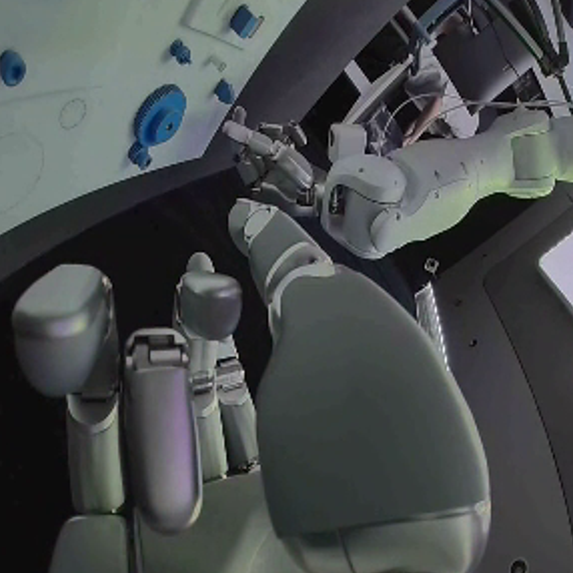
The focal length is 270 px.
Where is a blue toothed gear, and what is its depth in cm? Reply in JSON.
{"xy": [159, 115], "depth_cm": 22.3}
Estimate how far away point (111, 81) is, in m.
0.158
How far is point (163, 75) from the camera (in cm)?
20.0
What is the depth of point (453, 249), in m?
2.428
